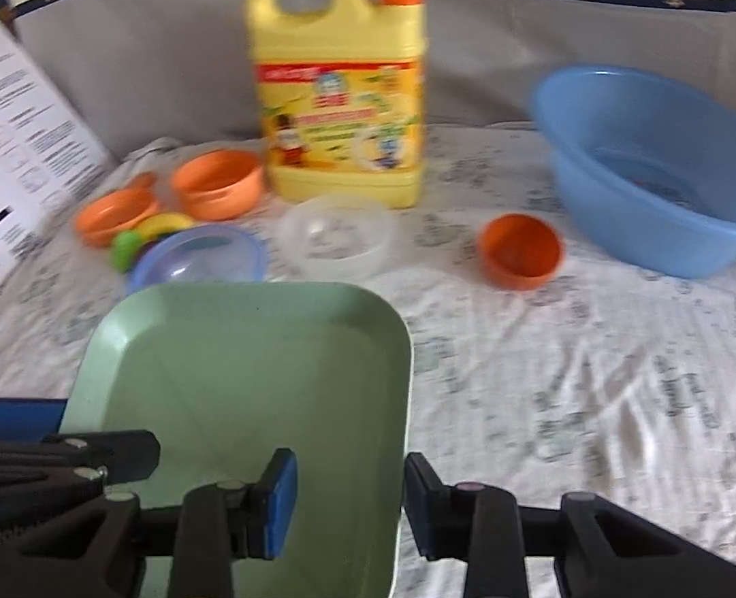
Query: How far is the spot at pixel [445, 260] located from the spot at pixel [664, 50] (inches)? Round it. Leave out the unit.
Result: 14
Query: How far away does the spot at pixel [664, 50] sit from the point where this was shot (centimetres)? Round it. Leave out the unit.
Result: 44
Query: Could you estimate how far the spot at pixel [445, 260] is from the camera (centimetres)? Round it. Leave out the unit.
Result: 42
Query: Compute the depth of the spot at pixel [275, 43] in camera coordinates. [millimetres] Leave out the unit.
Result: 388
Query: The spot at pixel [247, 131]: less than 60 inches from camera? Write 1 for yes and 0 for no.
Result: 1
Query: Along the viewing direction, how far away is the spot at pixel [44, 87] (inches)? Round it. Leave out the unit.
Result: 24
